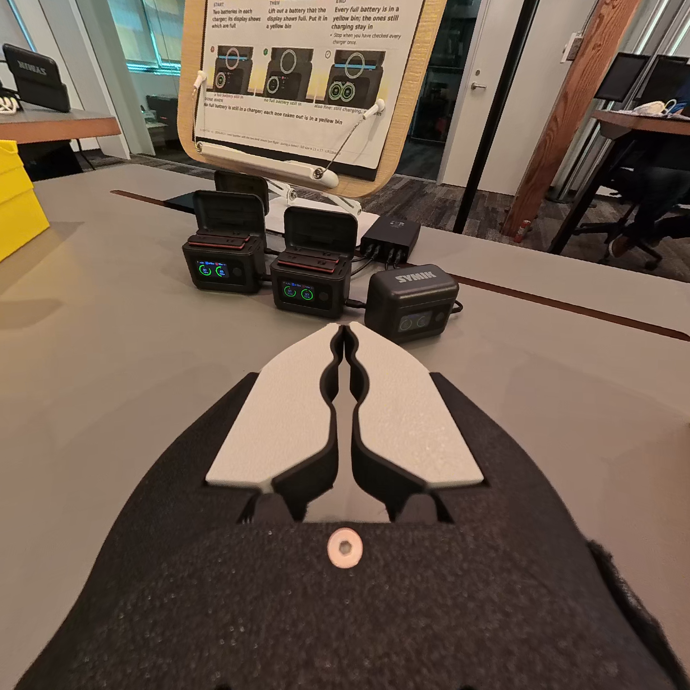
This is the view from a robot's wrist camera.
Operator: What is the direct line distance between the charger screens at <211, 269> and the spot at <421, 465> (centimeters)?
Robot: It comes to 31.1 centimeters.
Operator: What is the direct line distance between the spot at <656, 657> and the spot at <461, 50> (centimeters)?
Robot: It comes to 409.5 centimeters.
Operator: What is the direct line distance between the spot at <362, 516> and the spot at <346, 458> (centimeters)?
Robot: It comes to 3.6 centimeters.
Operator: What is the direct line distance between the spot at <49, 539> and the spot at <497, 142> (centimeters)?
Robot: It comes to 409.3 centimeters.
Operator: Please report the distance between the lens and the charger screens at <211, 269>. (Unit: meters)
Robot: That's 0.310 meters.
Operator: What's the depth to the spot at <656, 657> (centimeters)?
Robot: Around 13.3 centimeters.
